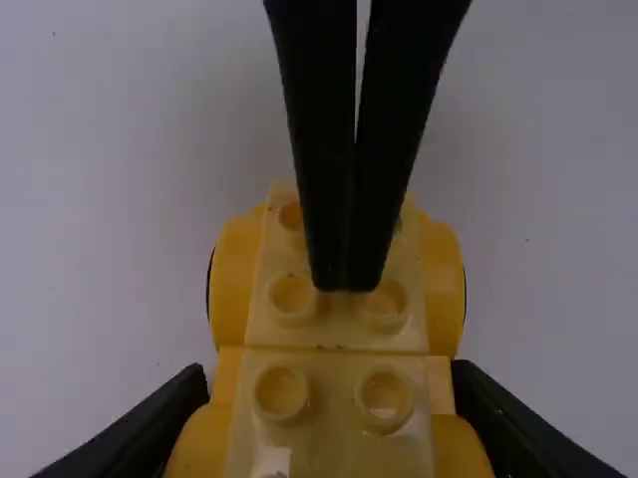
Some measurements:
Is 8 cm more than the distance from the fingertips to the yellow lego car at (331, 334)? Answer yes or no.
yes
